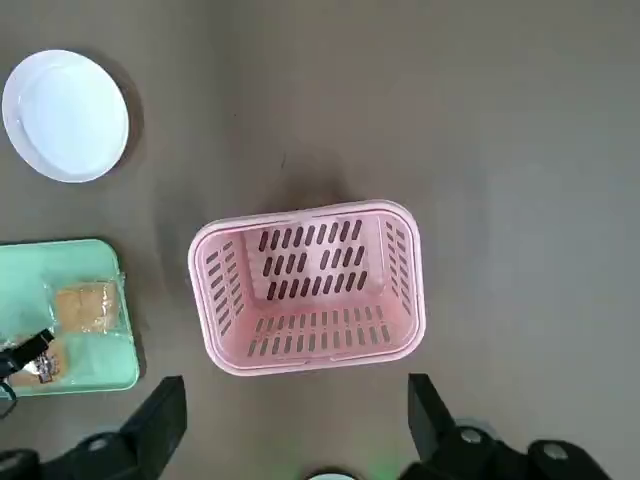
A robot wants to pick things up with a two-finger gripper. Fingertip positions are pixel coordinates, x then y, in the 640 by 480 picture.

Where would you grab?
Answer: [[323, 224], [325, 195]]

